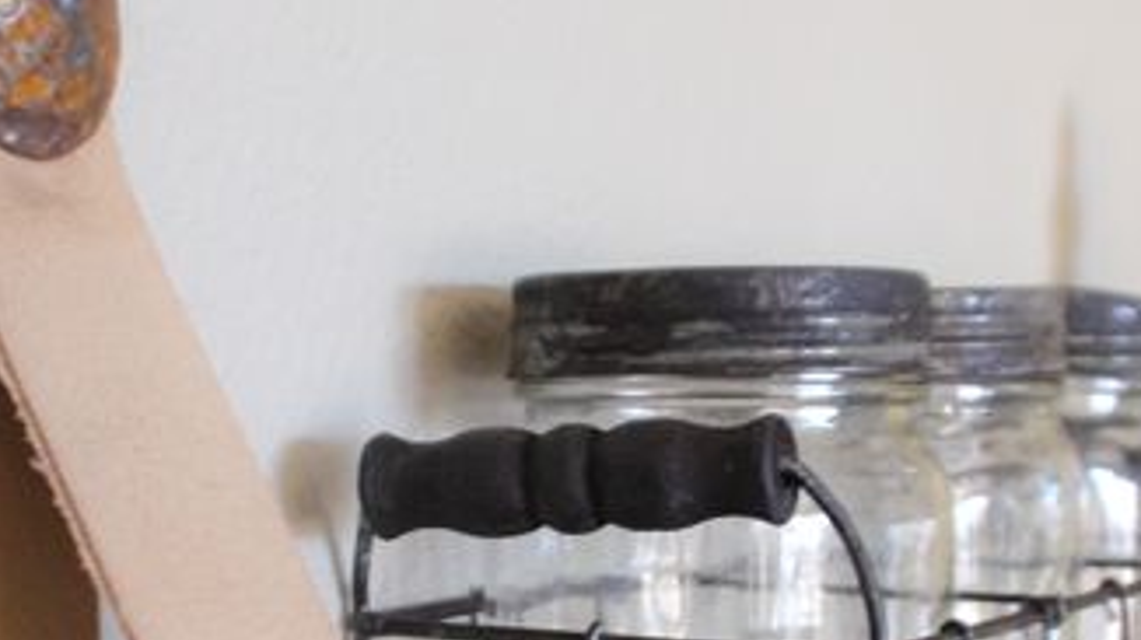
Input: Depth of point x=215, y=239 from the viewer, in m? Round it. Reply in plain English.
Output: Relative to the camera, point x=215, y=239 sits at a depth of 0.67 meters.
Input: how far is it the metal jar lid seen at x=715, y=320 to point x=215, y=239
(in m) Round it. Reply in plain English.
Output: Straight-line distance, the metal jar lid seen at x=715, y=320 to point x=215, y=239: 0.11 meters.
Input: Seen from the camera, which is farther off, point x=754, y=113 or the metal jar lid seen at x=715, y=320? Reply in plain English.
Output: Of the two, point x=754, y=113 and the metal jar lid seen at x=715, y=320, the farther is point x=754, y=113.
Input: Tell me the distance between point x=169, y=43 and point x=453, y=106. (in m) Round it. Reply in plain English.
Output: The distance from point x=169, y=43 to point x=453, y=106 is 0.10 meters.
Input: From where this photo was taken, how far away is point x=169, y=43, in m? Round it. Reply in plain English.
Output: Measured from the camera, point x=169, y=43 is 0.66 meters away.
